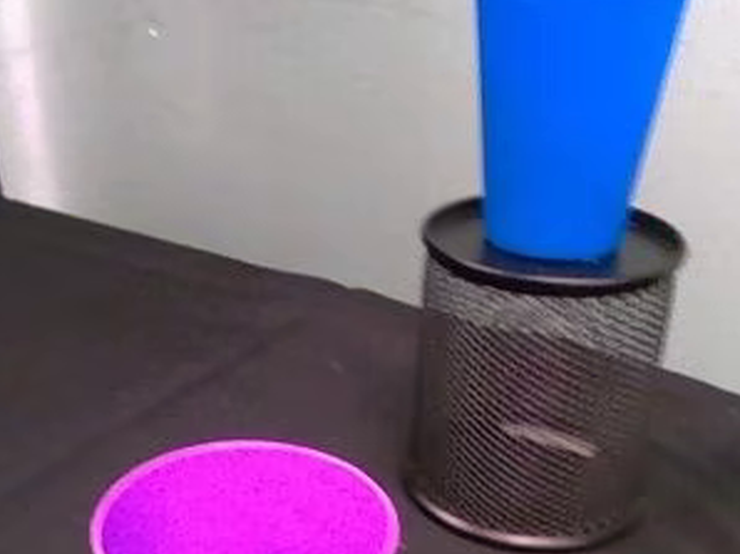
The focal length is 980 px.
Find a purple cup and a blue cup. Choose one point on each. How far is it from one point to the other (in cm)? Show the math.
Purple cup: pixel (244, 552), depth ≈ 23.7 cm
Blue cup: pixel (574, 40), depth ≈ 27.0 cm
Offset in the image plane ≈ 16.3 cm
Depth offset = 27.0 − 23.7 = 3.3 cm
Distance = √(offset in the image plane² + depth offset²) = √(16.3² + 3.3²) = 16.6 cm
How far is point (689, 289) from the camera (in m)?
0.715
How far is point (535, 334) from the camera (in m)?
0.295
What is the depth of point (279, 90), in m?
0.862
